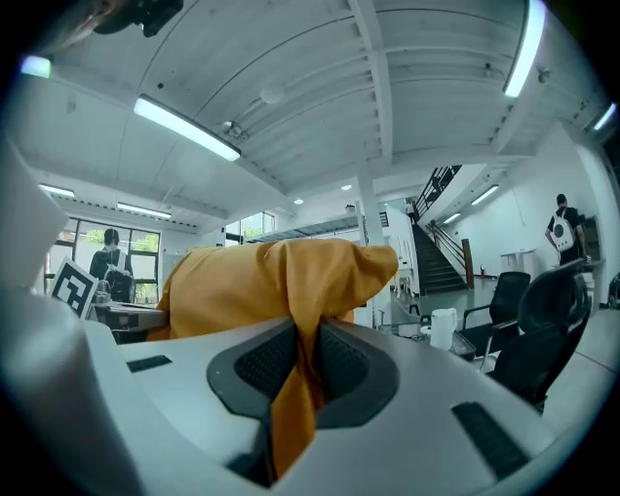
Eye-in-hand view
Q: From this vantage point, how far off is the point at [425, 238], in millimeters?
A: 5255 millimeters.
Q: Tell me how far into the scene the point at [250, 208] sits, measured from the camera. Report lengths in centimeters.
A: 328.5 centimeters.
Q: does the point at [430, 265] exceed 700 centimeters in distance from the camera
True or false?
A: False
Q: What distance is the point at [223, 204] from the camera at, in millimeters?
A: Approximately 3173 millimeters.
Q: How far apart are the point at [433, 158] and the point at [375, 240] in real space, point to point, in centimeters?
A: About 169.4 centimeters.
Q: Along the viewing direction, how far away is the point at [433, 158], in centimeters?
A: The camera is 171.6 centimeters from the point at [433, 158].
